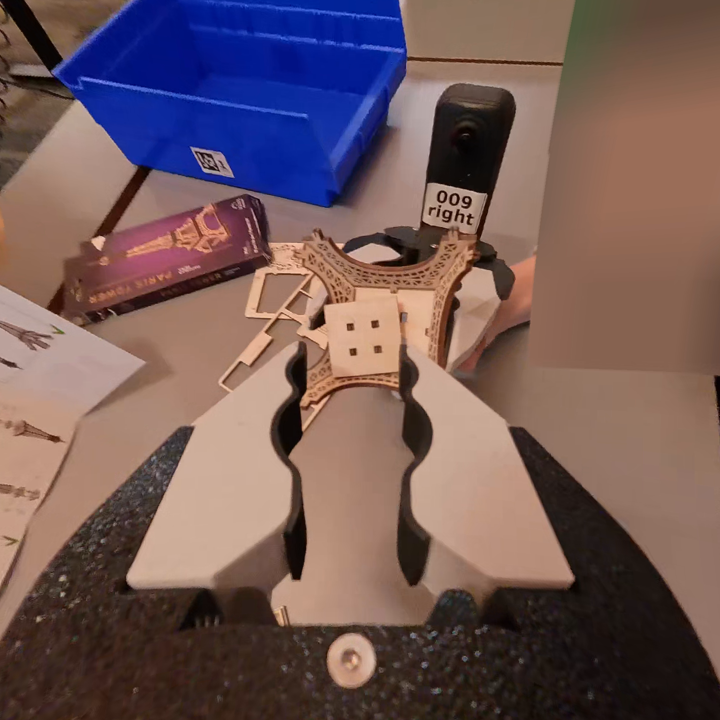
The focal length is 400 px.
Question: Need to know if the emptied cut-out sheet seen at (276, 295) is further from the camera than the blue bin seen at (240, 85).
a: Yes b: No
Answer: b

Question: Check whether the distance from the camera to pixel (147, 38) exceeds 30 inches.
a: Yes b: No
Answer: b

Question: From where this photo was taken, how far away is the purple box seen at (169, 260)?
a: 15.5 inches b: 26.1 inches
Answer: a

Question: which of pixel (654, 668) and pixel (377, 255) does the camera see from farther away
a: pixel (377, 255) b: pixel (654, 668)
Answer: a

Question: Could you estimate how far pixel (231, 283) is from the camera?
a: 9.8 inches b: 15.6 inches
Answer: b

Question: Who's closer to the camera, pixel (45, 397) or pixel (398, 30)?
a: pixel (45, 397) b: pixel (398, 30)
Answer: a

